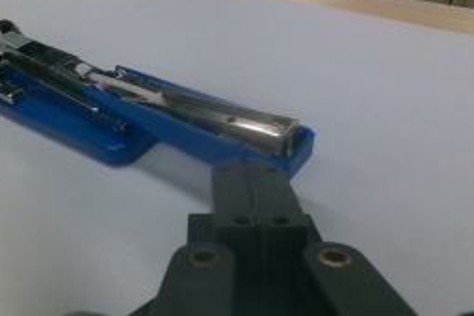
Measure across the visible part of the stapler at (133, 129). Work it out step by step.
Actual span ≈ 4.6 cm
Edge pixels: (122, 165), (152, 77)
Span in pixels = √((152 - 122)² + (165 - 77)²) = 93 px
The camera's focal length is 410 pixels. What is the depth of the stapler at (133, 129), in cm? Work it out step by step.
Distance from the camera = focal length × actual span / span in pixels = 410 × 4.6 / 93 = 20.3 cm
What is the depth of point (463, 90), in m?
0.23
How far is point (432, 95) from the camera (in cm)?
22.6
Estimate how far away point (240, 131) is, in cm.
15.6
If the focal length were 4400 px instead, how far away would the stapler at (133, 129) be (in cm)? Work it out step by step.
Distance from the camera = focal length × actual span / span in pixels = 4400 × 4.6 / 93 = 217.6 cm
